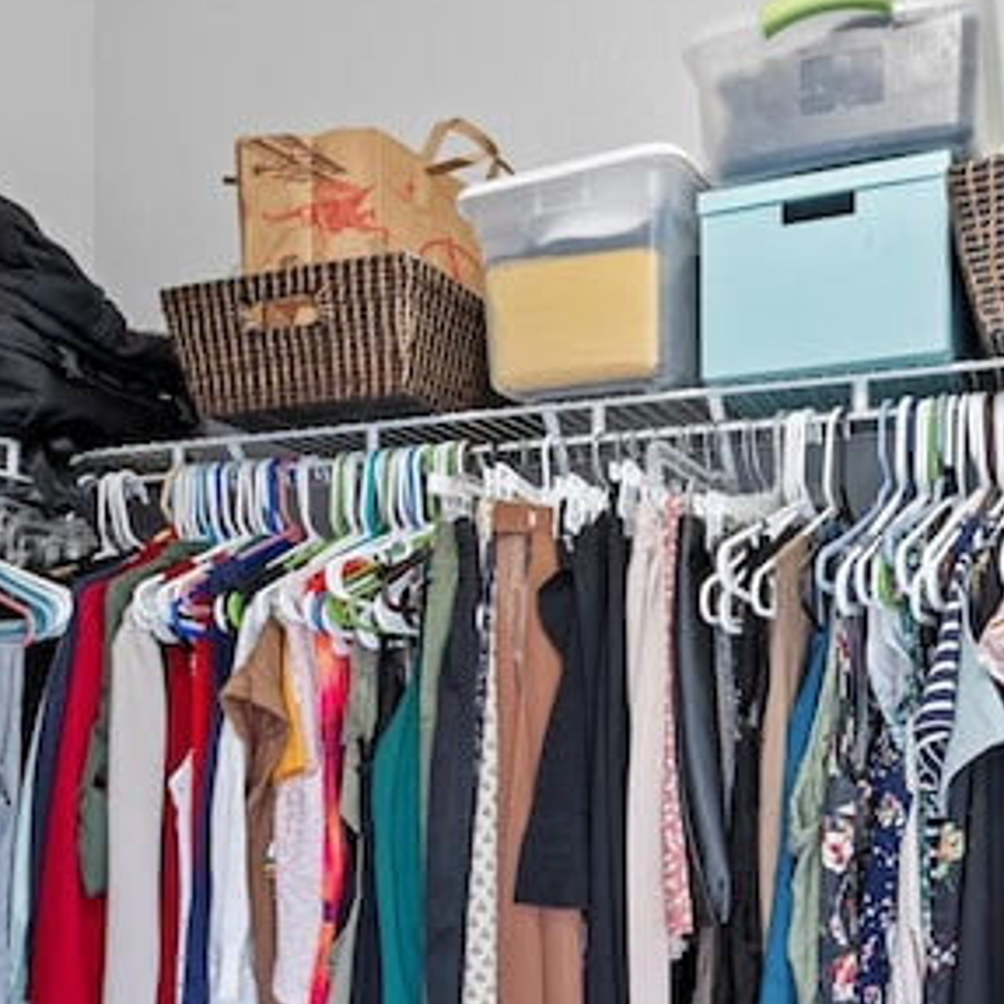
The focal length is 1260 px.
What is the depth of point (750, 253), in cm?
121.5
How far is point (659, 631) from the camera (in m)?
1.114
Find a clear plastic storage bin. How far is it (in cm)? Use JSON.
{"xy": [851, 75], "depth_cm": 119.4}
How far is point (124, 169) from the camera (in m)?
1.958
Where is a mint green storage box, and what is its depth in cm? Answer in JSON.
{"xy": [830, 271], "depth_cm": 119.0}
